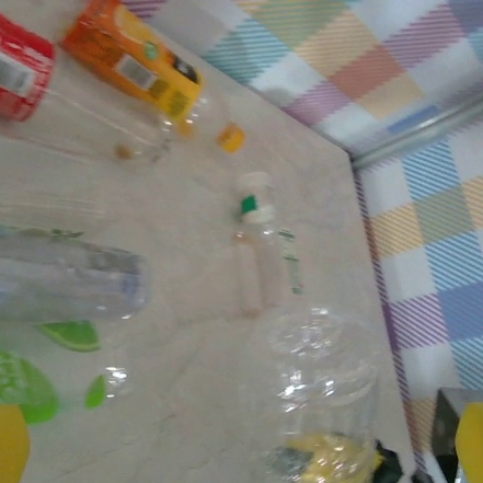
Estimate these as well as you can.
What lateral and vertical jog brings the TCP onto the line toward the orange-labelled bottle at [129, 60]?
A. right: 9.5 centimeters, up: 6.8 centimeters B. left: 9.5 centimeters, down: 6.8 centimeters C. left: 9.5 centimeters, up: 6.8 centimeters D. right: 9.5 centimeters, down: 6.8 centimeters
C.

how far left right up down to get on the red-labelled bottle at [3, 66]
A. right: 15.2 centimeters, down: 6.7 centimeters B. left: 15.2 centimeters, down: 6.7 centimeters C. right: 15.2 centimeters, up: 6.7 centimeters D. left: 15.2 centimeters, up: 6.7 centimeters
D.

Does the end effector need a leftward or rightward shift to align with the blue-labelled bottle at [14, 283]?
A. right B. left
B.

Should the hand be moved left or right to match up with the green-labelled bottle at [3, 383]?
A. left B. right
A.

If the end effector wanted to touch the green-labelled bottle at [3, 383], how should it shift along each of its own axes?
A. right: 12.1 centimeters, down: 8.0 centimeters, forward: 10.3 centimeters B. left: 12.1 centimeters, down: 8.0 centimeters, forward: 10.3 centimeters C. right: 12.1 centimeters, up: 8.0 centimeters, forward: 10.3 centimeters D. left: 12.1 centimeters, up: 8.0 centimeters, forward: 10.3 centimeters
B.

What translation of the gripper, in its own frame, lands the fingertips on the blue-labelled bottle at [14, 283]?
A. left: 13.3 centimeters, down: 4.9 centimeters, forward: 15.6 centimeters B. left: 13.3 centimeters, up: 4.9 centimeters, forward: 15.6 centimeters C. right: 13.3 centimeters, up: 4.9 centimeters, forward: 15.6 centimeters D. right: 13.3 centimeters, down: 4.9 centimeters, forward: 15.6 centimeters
A.

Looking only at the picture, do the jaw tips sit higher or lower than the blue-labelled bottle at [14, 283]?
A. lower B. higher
A.

